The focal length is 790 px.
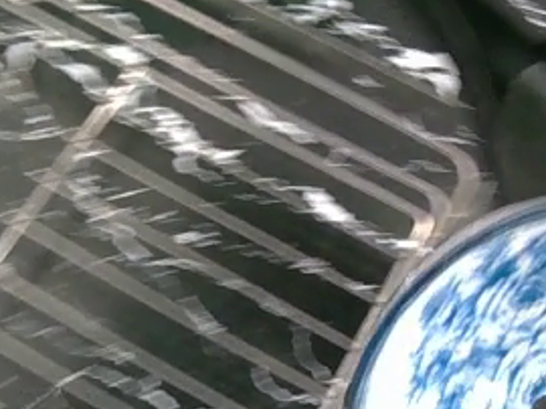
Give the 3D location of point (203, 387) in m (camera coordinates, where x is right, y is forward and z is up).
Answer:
(-0.038, 0.426, -0.100)

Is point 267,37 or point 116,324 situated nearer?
point 116,324

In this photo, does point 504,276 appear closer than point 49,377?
Yes

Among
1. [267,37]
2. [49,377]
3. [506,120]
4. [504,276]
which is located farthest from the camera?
[267,37]

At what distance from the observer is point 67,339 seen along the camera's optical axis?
436 mm

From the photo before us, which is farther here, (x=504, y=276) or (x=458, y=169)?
(x=458, y=169)

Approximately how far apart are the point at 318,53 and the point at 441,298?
1.220 feet

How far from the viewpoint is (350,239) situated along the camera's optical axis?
1.537ft

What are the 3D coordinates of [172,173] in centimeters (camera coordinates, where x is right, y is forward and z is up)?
(-5.9, 48.3, 1.8)

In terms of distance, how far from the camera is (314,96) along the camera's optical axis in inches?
20.13

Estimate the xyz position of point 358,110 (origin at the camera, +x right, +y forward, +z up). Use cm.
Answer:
(5.5, 50.8, 5.8)

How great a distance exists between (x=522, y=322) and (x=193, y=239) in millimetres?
305

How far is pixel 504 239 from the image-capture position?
17.0 cm

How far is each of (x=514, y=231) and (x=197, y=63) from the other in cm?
37.5

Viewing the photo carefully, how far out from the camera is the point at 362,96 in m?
0.513

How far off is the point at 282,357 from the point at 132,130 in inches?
6.64

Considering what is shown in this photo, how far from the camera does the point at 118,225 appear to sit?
1.532ft

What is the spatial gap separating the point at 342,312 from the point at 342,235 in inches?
1.90

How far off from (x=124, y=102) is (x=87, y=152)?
0.041m

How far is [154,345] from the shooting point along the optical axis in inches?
17.16

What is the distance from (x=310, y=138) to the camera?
0.498m

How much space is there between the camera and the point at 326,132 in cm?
50.0

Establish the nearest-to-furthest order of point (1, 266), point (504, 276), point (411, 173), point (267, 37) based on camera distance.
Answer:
point (504, 276) < point (1, 266) < point (411, 173) < point (267, 37)
